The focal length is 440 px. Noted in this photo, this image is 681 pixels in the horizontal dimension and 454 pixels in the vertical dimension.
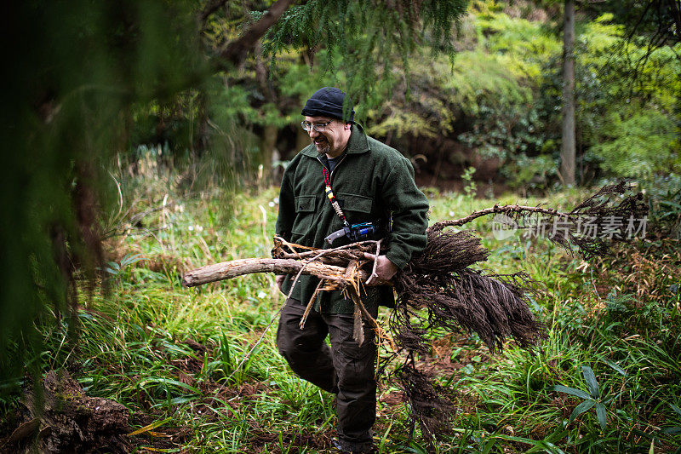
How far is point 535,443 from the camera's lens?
98.0 inches

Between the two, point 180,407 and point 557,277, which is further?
point 557,277

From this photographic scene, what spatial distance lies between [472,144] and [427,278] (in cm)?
1065

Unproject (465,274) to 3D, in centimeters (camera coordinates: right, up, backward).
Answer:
(75, -29, -264)

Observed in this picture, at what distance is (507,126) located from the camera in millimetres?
11172

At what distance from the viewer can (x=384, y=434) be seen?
2631mm

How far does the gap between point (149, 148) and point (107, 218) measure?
243 inches

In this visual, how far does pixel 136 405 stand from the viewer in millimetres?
2814

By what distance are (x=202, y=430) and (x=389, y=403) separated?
1330 mm

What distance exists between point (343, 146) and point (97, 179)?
1523 millimetres

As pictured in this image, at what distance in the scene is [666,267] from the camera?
3580 mm

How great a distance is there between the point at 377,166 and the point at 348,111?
44cm

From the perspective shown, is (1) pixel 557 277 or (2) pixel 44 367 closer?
(2) pixel 44 367

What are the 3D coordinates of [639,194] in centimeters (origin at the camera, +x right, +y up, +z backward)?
(178, 19, -259)

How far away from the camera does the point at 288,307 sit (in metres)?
2.78

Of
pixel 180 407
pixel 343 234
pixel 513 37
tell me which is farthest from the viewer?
pixel 513 37

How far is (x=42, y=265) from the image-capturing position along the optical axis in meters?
1.13

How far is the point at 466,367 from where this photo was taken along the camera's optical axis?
3436 mm

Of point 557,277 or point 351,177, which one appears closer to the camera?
point 351,177

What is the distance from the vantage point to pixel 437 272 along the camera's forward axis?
2.61 meters

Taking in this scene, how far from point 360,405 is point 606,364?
187 centimetres

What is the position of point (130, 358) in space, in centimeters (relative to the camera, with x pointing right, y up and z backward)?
(-151, -95, -315)

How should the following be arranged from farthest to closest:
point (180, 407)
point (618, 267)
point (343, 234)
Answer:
point (618, 267) → point (180, 407) → point (343, 234)
